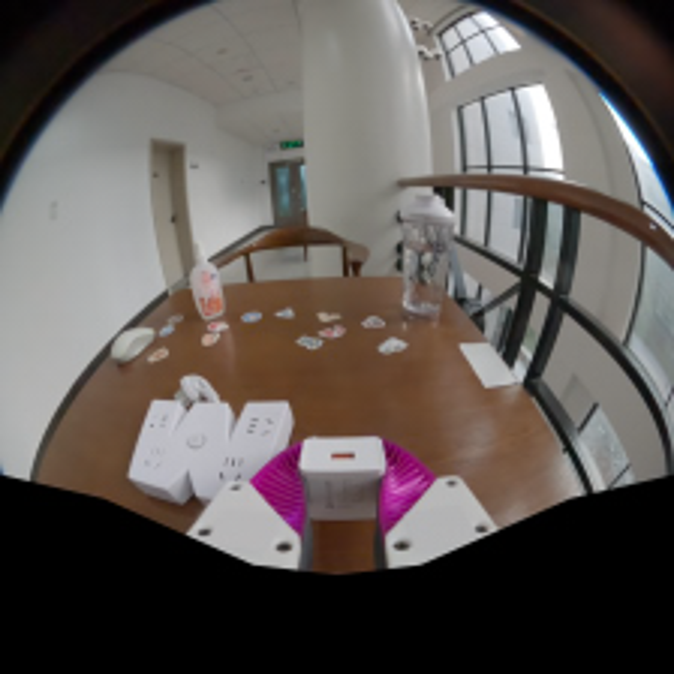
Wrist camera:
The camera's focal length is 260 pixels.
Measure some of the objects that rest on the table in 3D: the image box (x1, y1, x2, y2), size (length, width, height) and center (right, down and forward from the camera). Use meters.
white power strip: [129, 400, 193, 502]; [0.107, 0.073, 0.033]; [-0.159, 0.112, 0.197] m

